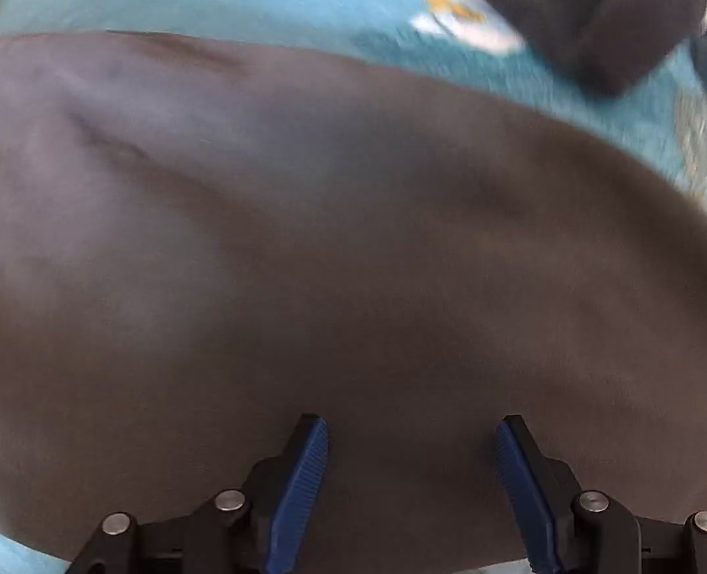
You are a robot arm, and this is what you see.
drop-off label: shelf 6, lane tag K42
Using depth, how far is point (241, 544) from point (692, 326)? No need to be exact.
0.19 m
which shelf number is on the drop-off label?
Shelf 6
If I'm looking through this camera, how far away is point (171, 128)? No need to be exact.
0.15 m
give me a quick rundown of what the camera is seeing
A big, smooth brown-grey surface with a curved edge fills most of the view. Behind it is a blue-teal patterned background with a blurry dark object at the top right. The gripper's two fingers are open at the bottom of the frame.
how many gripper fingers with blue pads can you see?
There are two.
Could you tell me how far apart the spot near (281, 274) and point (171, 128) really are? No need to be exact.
0.08 m
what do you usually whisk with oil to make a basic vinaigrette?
Vinegar
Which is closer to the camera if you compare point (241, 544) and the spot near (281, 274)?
point (241, 544)
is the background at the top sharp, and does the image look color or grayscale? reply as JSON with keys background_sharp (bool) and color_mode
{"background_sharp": false, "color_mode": "color"}
